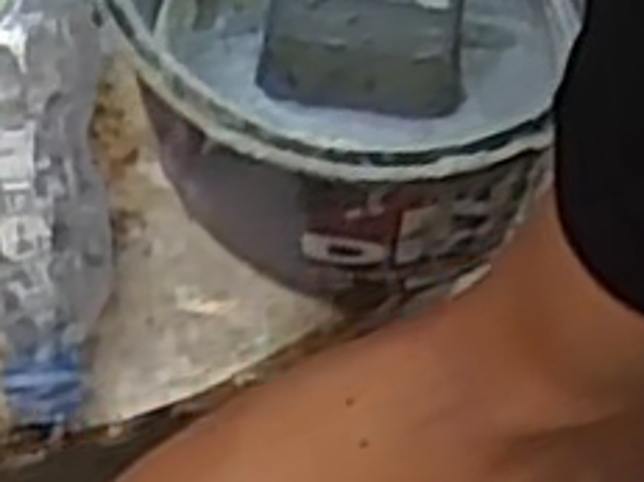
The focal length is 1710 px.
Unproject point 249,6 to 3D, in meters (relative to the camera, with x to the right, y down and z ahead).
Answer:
(-0.029, -0.093, 0.677)

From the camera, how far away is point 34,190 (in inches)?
24.17

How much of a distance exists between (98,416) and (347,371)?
0.254m

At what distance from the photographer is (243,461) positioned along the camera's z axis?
1.397 ft

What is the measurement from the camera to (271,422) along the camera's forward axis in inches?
16.81

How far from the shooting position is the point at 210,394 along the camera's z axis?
66.1 cm

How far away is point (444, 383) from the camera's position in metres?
0.419

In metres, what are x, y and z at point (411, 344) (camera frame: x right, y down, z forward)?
(0.022, 0.025, 0.425)

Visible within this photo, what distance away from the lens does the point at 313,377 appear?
0.428 m

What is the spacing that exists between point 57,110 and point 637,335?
304mm

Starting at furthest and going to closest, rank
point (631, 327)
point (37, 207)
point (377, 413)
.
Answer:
point (37, 207)
point (377, 413)
point (631, 327)

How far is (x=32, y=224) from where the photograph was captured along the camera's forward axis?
0.612m

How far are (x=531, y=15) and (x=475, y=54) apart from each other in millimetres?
28

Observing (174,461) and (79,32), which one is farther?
(79,32)

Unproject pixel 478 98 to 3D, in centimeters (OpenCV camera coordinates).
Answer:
(6.2, -5.6, 67.7)

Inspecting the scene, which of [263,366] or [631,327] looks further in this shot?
[263,366]

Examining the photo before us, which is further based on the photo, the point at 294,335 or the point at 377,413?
the point at 294,335

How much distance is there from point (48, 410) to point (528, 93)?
8.82 inches

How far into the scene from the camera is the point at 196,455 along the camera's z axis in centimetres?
43.3

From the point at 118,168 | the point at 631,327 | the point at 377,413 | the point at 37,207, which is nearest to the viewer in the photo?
the point at 631,327

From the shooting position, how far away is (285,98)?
0.671 meters

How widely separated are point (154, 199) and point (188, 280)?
1.43 inches

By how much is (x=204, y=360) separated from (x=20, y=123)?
4.76 inches
